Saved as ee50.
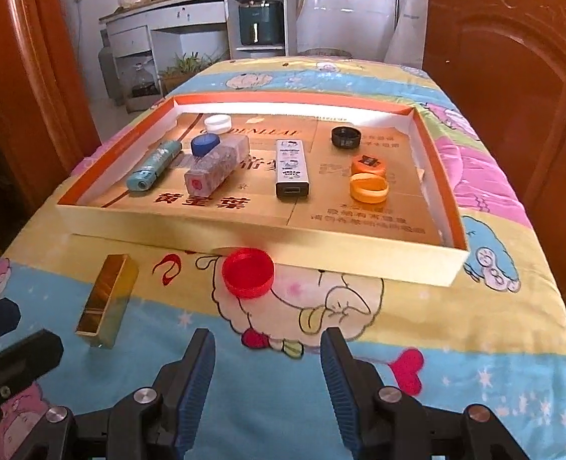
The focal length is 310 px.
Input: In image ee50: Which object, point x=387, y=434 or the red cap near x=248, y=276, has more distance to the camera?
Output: the red cap near x=248, y=276
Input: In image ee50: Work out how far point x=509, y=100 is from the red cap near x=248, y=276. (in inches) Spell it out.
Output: twenty-nine inches
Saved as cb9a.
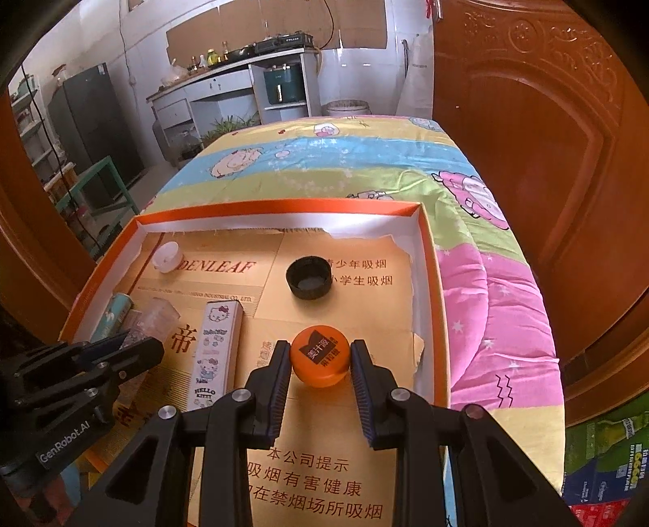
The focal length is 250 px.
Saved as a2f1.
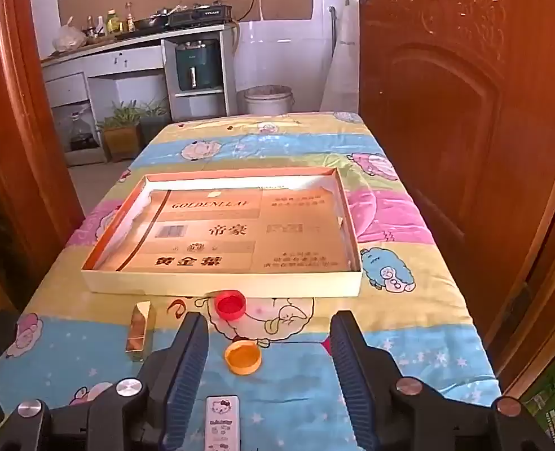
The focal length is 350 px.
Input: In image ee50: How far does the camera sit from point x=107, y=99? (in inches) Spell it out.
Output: eighty-nine inches
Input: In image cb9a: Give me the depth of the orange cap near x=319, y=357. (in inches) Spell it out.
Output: four inches
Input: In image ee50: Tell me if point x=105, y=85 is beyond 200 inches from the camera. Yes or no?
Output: no
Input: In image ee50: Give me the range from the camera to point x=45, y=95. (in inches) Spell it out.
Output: ten inches
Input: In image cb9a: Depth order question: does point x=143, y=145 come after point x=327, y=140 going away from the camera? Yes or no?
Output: yes
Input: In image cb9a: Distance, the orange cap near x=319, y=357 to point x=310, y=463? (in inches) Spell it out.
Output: two inches
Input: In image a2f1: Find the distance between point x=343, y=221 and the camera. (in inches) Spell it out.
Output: seventeen inches
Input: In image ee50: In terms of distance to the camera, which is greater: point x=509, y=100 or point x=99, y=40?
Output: point x=99, y=40
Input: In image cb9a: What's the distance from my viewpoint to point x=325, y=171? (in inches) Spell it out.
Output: eleven inches
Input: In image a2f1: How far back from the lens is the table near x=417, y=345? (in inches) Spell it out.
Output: eleven inches
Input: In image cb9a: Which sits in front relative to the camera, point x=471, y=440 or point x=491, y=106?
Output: point x=471, y=440
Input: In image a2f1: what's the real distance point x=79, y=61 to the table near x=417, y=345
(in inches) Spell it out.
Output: eighty-three inches
